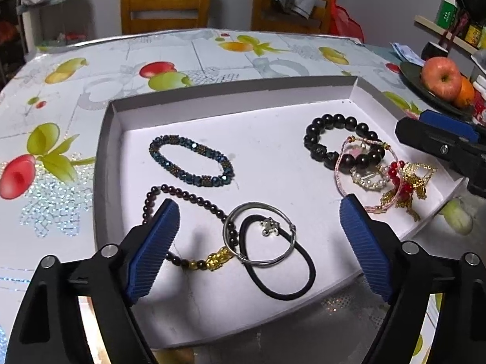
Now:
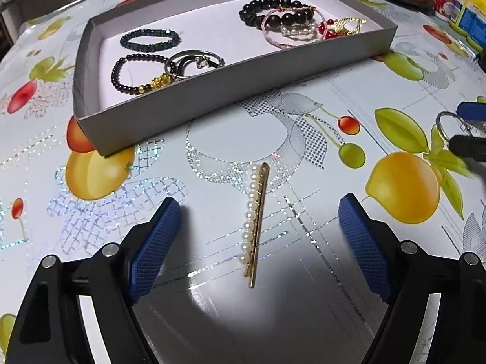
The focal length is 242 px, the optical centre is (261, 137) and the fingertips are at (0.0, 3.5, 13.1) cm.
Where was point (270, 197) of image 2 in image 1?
out of view
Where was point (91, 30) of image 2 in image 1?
[111, 120]
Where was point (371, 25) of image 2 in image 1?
[443, 177]
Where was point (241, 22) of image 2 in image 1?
[306, 151]
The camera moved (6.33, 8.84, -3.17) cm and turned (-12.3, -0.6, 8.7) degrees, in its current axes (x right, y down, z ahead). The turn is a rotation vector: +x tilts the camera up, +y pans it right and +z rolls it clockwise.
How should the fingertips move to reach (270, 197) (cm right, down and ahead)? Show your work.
Match in image 1: out of view, so can't triangulate
Depth by eye ≈ 12.9 cm
Right of the camera = (x - centre x) * depth / focal length = (270 - 261) * 12.9 / 242 = 0.5 cm
Down from the camera = (y - centre y) * depth / focal length = (197 - 137) * 12.9 / 242 = 3.2 cm
Offset = (right, down, depth) - fingertips = (0.5, 3.2, 12.9) - (0.0, 3.5, 13.1) = (0.5, -0.3, -0.2) cm
Between the fingers? yes
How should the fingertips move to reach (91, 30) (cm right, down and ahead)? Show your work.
Match in image 1: (111, 120)
Lens distortion: too large to triangulate
Depth by eye ≈ 20.2 cm
Right of the camera ≈ -19.0 cm
Down from the camera ≈ -11.9 cm
Offset = (right, down, depth) - fingertips = (-19.0, -11.9, 20.2) - (0.0, 3.5, 13.1) = (-19.0, -15.4, 7.1) cm
Between the fingers? no
